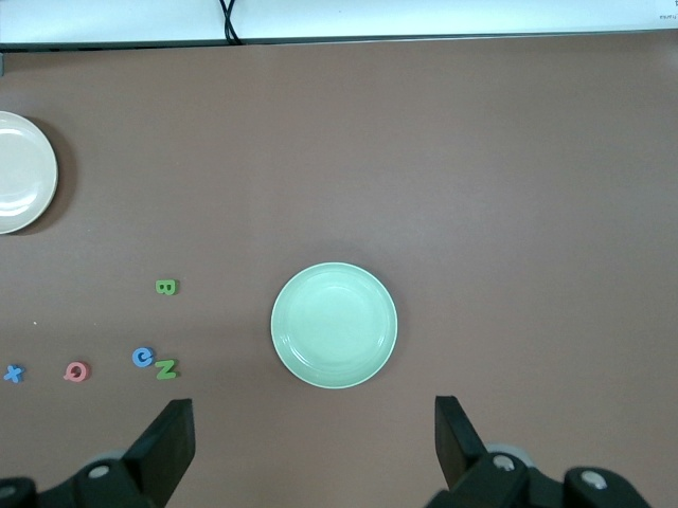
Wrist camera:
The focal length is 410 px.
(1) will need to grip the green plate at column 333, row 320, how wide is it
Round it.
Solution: 20 cm
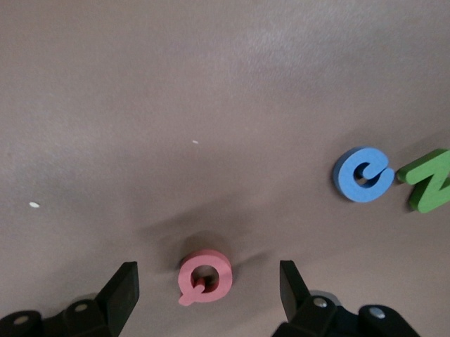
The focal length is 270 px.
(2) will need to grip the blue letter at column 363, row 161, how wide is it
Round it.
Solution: 3 cm
